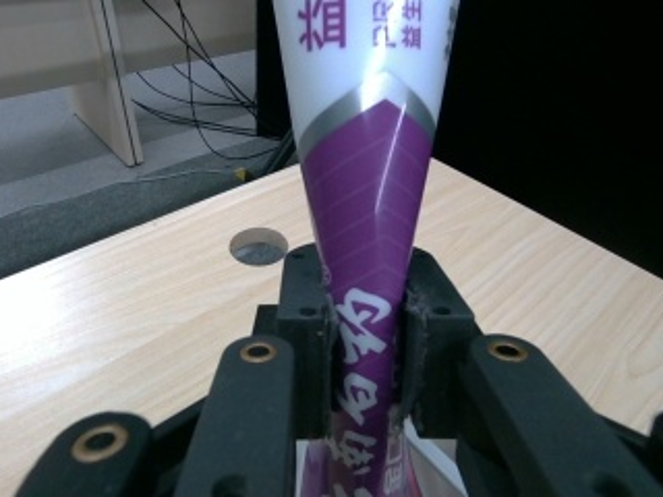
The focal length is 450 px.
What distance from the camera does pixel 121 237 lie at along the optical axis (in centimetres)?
37.8

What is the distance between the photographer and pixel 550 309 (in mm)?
359

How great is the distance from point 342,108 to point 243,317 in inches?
10.52

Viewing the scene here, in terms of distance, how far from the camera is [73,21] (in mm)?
1305

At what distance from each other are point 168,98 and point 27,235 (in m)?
0.971

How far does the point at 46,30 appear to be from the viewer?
126.7cm

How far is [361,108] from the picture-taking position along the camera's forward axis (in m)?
0.076

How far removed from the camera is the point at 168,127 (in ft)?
6.282

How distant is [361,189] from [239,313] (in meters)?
0.265

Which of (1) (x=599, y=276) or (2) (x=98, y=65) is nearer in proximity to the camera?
(1) (x=599, y=276)

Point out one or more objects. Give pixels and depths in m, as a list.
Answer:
- tube (367, 208): 0.079 m

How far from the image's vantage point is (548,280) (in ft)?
1.260

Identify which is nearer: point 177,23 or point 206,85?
point 177,23

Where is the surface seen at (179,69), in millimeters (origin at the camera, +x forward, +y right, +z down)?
(2076, -712, -838)

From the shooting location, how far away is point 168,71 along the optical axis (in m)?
2.095

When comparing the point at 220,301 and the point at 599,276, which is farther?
the point at 599,276

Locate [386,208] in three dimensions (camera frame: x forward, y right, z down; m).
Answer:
(0.079, 0.010, -0.007)

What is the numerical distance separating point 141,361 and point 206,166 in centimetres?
151.9
